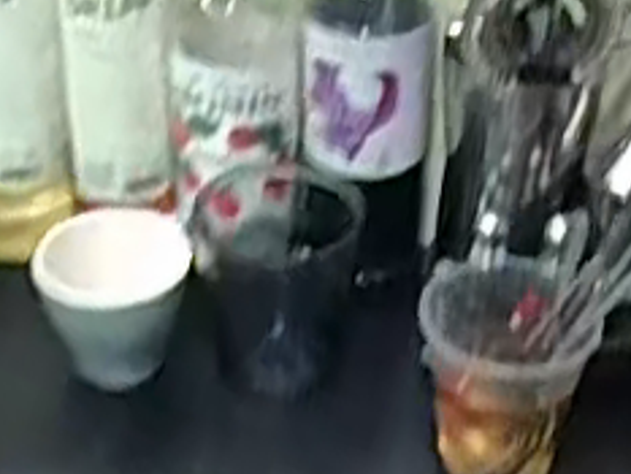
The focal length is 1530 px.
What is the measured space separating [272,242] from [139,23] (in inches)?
5.89

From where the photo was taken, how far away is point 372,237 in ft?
2.762

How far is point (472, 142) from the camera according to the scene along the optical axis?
82.6 cm

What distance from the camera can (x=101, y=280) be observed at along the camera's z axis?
78.2 centimetres

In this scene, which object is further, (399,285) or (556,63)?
(399,285)

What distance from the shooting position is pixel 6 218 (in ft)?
2.946

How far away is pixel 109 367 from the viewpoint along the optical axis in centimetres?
82.9

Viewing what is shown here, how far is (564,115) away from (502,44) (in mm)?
64

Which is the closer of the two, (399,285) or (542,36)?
(542,36)

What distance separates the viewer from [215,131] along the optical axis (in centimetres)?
83.1

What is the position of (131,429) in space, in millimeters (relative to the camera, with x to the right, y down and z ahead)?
(-109, 114, 912)

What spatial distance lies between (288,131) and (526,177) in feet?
0.438

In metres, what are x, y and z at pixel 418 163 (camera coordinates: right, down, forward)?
(0.056, -0.040, 0.840)

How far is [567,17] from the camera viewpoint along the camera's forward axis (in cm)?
73.7

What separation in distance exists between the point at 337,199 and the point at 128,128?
0.397 ft

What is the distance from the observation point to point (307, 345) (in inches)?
32.77

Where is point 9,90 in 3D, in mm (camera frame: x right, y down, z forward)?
(-166, -79, 841)

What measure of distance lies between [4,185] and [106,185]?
2.40 inches

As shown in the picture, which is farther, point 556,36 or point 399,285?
point 399,285

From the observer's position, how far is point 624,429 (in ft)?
2.633

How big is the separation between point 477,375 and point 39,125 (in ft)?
0.952
